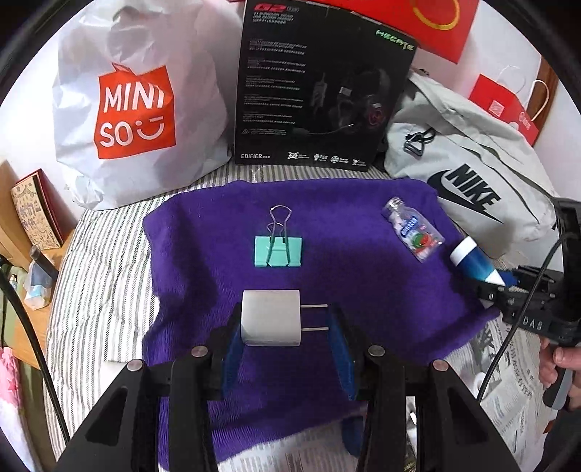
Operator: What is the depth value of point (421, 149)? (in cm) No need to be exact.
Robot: 26 cm, roughly.
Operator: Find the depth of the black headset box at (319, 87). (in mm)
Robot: That's 207 mm.
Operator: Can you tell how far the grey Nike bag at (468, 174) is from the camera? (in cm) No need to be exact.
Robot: About 23 cm from the camera.
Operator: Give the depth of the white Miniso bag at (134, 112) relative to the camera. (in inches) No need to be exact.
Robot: 5 in.
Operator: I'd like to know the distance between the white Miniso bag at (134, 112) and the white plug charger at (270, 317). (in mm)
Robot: Looks like 191 mm.
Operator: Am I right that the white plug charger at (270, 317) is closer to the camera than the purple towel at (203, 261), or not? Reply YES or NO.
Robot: YES
